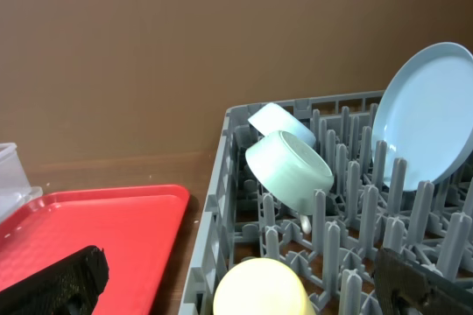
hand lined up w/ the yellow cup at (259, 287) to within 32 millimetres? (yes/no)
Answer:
no
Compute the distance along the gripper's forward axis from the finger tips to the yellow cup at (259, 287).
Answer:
2 inches
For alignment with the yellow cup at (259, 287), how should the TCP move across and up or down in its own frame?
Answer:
1 inch to the right, then 3 inches down
